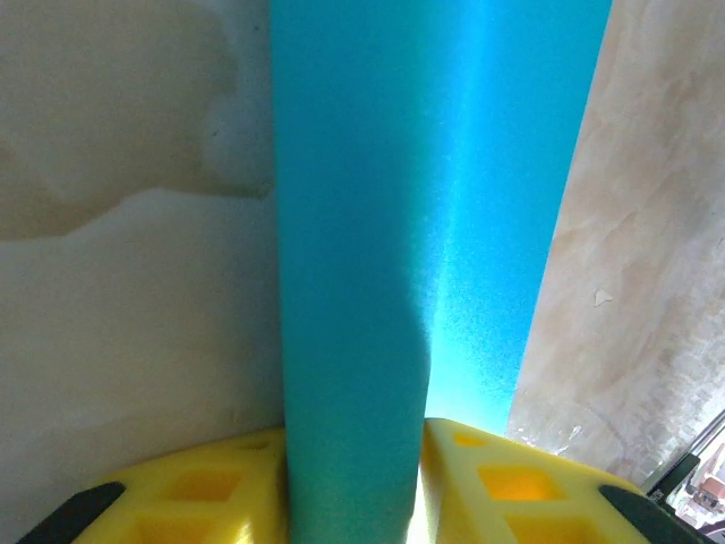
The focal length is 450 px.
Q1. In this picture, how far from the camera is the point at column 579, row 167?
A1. 11.6 cm

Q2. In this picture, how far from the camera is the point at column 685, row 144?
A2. 15.1 cm

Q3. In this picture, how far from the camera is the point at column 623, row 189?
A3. 13.6 cm

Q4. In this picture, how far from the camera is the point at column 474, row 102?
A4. 7.8 cm

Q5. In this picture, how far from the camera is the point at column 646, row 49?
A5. 11.4 cm

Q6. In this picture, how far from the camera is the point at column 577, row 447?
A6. 20.5 cm

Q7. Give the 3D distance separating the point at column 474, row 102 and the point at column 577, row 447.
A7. 18.7 cm

